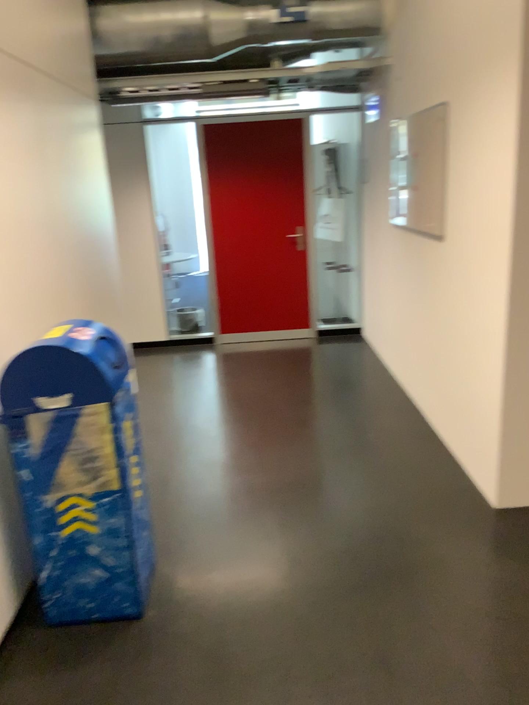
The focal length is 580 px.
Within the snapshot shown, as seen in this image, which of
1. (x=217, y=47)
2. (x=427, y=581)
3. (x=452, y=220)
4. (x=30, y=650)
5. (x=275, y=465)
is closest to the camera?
(x=30, y=650)

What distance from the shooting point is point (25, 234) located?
7.84 ft

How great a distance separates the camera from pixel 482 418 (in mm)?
2805

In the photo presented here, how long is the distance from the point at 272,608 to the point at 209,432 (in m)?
1.71

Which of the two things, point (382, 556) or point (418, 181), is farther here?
point (418, 181)

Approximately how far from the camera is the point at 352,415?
394 cm

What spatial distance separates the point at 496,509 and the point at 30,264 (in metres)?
2.37

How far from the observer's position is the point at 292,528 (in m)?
2.70

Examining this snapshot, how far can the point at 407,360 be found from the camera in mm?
3906

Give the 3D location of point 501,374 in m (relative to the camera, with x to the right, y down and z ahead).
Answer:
(1.06, 0.13, 2.58)

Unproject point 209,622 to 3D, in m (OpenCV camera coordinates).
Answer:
(-0.20, 1.03, 2.15)

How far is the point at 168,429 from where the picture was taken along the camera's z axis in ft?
12.8

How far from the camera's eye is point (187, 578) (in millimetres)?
2402

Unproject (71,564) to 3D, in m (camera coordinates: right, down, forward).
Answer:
(-0.70, 0.80, 2.11)

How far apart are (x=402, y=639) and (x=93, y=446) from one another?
1.27m

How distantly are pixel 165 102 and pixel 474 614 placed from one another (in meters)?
3.99

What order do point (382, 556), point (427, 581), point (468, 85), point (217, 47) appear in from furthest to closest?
1. point (217, 47)
2. point (468, 85)
3. point (382, 556)
4. point (427, 581)

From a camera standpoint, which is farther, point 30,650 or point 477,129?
point 477,129

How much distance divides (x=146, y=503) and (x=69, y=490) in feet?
2.24

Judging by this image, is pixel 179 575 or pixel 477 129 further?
pixel 477 129

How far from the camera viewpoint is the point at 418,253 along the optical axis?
362 cm

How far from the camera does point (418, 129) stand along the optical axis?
3182 mm

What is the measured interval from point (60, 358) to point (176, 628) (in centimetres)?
107
